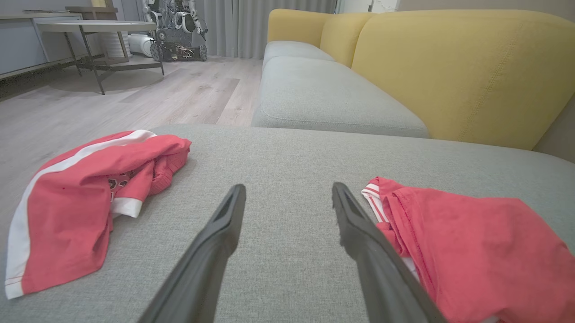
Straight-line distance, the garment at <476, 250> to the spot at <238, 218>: 22 cm.
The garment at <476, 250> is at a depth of 19 cm.
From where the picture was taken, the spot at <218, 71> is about 252 cm away.
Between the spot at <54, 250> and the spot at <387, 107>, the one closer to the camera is the spot at <54, 250>.
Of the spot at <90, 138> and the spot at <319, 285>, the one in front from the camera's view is the spot at <319, 285>.
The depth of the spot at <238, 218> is 9 cm.
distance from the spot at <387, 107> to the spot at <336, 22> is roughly 162 cm
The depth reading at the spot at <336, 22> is 191 cm.
